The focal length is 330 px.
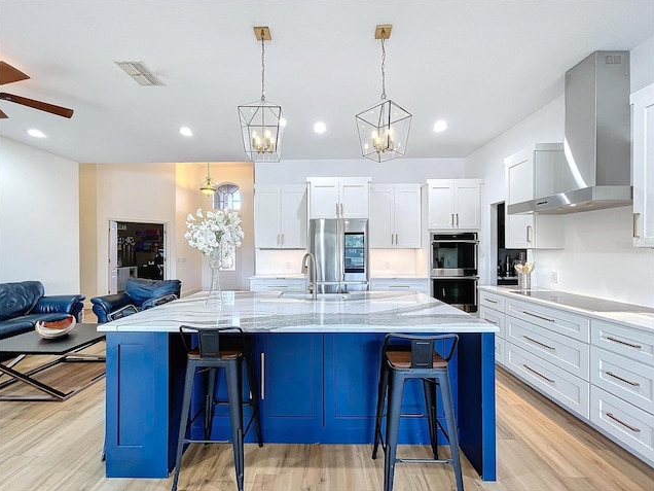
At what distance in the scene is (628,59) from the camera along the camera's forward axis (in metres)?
2.62

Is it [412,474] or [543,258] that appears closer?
[412,474]

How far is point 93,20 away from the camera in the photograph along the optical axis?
222cm

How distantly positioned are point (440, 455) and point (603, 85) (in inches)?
119

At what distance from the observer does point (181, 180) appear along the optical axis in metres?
8.93

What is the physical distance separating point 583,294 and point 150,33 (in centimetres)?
419

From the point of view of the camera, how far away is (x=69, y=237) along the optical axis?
5.80m

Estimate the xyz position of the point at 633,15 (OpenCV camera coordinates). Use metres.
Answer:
(2.02, -1.51, 2.18)

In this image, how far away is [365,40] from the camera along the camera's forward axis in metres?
2.41

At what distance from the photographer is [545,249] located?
355 centimetres

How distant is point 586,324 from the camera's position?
93.2 inches

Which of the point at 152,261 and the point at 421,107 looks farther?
the point at 152,261

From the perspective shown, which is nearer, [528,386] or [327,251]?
[528,386]

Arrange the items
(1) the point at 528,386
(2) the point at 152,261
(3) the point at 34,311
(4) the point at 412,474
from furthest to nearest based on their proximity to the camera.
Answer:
1. (2) the point at 152,261
2. (3) the point at 34,311
3. (1) the point at 528,386
4. (4) the point at 412,474

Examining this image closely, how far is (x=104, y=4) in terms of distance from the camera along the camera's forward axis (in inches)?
81.7

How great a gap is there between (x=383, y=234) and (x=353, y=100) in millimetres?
2286

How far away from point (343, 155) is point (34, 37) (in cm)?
385

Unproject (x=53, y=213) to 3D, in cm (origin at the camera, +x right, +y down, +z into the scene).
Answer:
(-452, -53, 548)

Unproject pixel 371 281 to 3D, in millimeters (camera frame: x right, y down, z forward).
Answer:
(664, 533, 4925)

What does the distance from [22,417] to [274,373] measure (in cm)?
222

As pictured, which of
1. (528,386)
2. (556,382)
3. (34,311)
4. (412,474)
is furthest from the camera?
(34,311)

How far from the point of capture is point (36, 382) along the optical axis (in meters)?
2.99

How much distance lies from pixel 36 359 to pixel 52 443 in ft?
7.60
